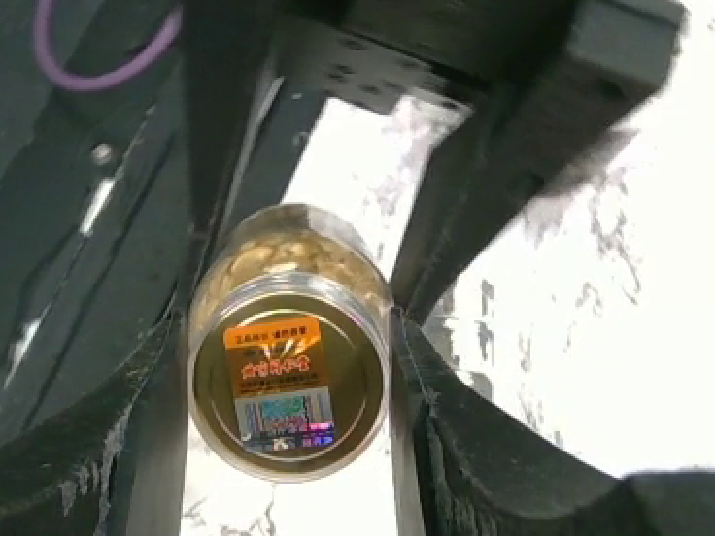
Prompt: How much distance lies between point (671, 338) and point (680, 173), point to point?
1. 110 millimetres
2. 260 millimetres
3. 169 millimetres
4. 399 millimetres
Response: 1

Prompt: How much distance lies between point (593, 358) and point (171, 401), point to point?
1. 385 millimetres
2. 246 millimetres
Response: 1

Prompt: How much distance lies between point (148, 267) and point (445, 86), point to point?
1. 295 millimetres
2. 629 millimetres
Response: 1

